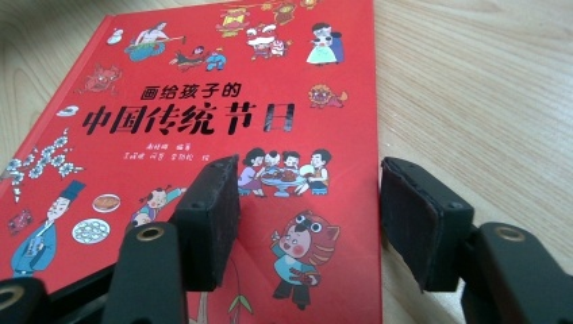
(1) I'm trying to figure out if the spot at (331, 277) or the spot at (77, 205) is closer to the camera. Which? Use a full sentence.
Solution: Between the spot at (331, 277) and the spot at (77, 205), the one that comes first in depth is the spot at (331, 277).
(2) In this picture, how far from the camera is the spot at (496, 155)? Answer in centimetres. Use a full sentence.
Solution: Seen from the camera, the spot at (496, 155) lies at a depth of 11.2 cm.
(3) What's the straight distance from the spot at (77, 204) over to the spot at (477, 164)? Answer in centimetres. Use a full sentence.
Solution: distance from the spot at (77, 204) to the spot at (477, 164) is roughly 16.4 cm
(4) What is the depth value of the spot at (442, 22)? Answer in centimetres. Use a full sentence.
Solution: In this image, the depth of the spot at (442, 22) is roughly 15.3 cm.
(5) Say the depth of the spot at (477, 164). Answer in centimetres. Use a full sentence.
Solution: The z-distance from the camera to the spot at (477, 164) is 11.2 cm.
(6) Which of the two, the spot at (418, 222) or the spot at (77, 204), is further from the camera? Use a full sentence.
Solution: Of the pair the spot at (418, 222) and the spot at (77, 204), the one farther out is the spot at (77, 204).
